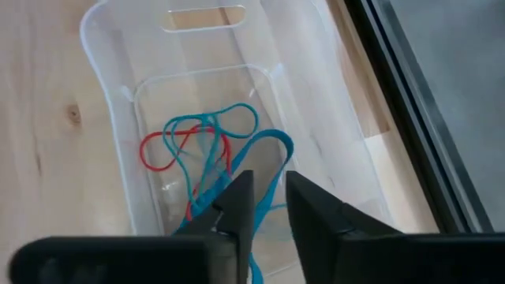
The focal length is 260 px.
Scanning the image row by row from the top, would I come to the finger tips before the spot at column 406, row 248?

yes

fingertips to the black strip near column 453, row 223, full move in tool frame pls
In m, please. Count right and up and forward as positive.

+0.174, -0.096, +0.095

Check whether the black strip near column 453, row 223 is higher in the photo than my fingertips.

no

